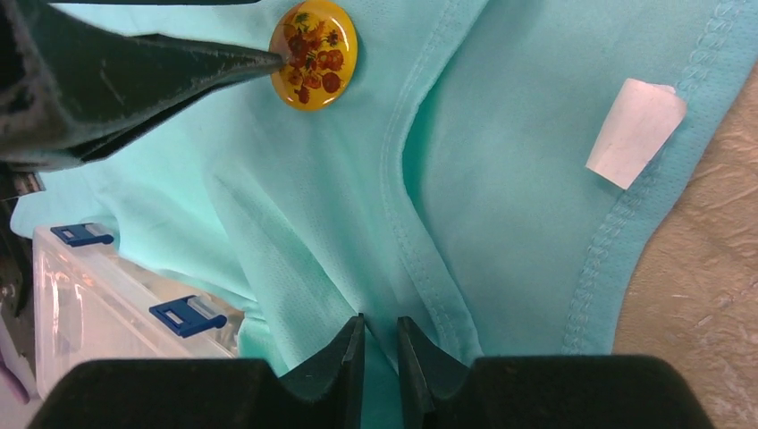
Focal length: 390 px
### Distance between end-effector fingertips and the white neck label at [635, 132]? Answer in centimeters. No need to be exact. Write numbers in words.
ten centimetres

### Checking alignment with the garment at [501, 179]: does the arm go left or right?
right

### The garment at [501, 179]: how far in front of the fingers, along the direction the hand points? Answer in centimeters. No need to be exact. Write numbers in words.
two centimetres

